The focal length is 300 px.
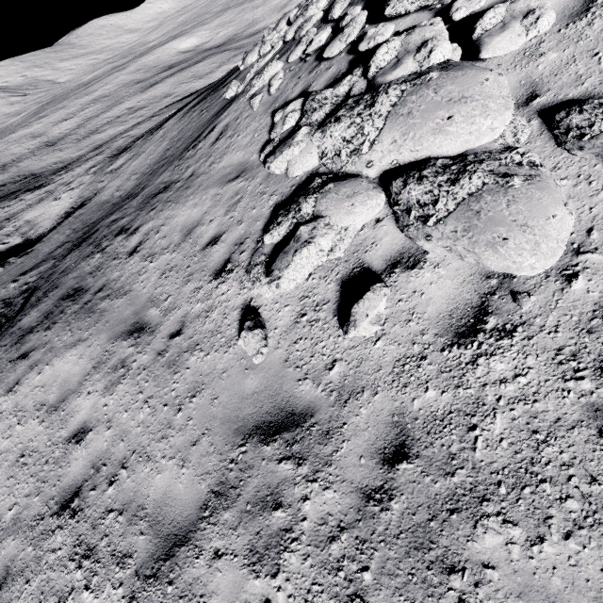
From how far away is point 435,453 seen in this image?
8.57 feet

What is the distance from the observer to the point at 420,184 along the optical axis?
3.58m

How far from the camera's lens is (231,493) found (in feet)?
10.9

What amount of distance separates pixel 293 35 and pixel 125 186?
10.0 metres

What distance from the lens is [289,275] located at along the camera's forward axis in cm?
418

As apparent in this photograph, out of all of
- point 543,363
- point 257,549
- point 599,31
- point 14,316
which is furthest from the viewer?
point 14,316

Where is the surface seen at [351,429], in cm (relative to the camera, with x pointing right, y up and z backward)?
(51, -130, -306)

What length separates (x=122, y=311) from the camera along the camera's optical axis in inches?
265

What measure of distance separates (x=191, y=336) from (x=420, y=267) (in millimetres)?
3769

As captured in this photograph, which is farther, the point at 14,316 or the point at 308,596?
the point at 14,316

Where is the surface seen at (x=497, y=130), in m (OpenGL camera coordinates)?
(2.19, 1.91, -3.37)

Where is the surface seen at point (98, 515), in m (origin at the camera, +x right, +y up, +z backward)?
(-2.71, -2.86, -4.02)

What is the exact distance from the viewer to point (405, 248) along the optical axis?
143 inches

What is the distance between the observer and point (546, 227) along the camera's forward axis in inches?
106

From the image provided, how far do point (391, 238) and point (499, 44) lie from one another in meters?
2.87

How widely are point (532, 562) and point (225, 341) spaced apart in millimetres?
3956

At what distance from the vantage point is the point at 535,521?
2123 mm

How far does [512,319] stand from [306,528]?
2698 millimetres

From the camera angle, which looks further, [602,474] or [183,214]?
[183,214]

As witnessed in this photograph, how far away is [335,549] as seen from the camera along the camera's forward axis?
260 centimetres

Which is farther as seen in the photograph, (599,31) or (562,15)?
(562,15)

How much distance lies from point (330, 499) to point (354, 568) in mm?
512

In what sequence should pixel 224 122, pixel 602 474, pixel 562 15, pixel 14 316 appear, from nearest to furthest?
pixel 602 474
pixel 562 15
pixel 224 122
pixel 14 316
